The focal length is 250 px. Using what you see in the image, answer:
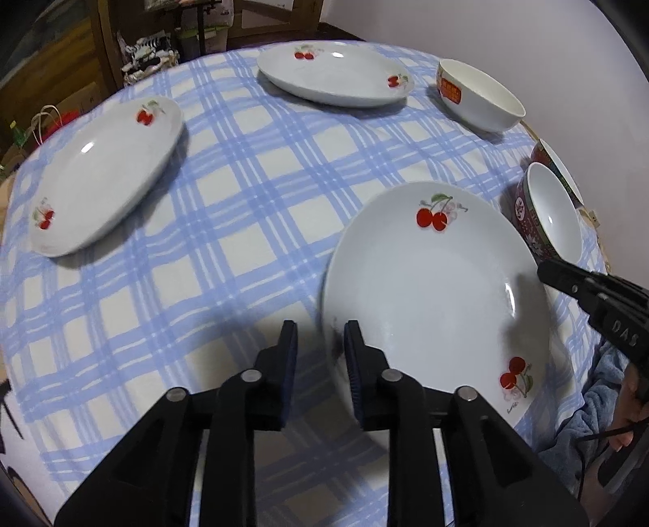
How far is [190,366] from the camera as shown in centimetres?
11.8

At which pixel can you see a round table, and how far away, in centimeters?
(227, 226), 15.2 centimeters

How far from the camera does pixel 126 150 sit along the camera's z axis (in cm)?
17.1

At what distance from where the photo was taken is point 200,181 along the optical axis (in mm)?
162

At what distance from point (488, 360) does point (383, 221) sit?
127 mm

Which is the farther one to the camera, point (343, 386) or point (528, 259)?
point (528, 259)

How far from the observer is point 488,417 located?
51 mm

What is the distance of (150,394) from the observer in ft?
0.35

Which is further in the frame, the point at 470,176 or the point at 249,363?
the point at 470,176

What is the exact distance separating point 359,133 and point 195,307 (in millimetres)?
186

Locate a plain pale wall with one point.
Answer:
[506,36]

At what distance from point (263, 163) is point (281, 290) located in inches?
3.85

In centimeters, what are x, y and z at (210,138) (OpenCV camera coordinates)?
(-9.4, -10.6, 17.7)

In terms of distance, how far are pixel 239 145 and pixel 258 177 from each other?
39mm

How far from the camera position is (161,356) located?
116mm

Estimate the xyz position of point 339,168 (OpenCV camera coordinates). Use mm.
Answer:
(14, -73, 183)

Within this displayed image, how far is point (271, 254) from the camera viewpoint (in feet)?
0.49

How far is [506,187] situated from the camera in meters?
0.22

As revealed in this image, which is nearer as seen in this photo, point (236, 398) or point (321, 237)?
point (236, 398)
